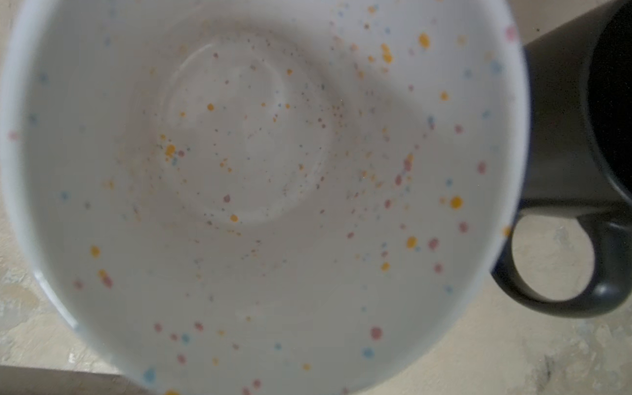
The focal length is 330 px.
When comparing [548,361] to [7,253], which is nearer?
[7,253]

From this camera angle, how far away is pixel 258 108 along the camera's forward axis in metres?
0.13

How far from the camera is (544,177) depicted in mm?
150

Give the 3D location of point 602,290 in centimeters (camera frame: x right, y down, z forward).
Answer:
(10.9, 3.3, 15.3)

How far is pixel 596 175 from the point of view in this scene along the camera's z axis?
12.9cm

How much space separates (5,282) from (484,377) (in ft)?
0.95

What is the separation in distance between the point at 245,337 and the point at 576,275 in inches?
9.56

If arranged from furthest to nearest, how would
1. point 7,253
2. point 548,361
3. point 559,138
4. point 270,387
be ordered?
point 548,361 > point 7,253 > point 559,138 > point 270,387

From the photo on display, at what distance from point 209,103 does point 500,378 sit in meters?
0.23

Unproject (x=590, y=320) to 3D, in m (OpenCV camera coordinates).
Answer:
(0.167, 0.070, 0.245)

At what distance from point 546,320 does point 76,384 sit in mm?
285

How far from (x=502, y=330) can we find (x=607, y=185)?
0.435 feet

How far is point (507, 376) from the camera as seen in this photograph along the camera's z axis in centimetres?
23.4

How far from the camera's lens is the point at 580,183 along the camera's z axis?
0.450 ft

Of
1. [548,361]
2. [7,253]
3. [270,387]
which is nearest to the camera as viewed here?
[270,387]

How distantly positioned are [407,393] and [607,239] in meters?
0.13

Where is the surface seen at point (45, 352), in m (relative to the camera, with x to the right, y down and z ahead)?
(-0.156, 0.084, 0.174)

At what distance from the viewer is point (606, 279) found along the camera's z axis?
5.96 inches

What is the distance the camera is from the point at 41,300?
17.3 cm

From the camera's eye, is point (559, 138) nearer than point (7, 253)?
Yes

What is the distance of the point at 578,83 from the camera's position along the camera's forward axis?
126 mm

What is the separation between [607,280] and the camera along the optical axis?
0.497 feet
